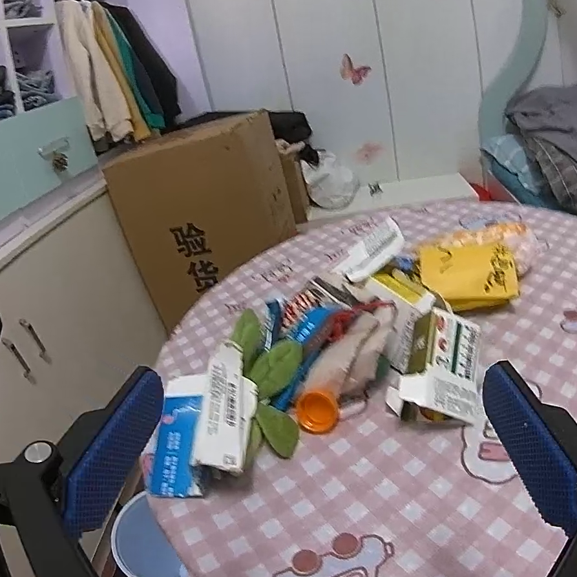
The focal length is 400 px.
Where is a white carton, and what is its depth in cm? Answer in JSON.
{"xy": [228, 406], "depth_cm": 25.1}
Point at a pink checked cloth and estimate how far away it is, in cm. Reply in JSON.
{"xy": [461, 546], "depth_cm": 16.8}
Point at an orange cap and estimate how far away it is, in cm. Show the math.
Position in the image: (318, 411)
Edges: (294, 412), (339, 412)
Size in the image = 339 - 294 = 45 px
Physical size: about 3.2 cm
Distance = focal length * physical size / size in the image = 400 * 3.2 / 45 = 28.4 cm
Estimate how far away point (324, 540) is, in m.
0.190
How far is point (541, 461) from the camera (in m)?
0.071
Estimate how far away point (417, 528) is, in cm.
18.6
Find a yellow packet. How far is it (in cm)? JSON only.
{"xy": [470, 267], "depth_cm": 34.5}
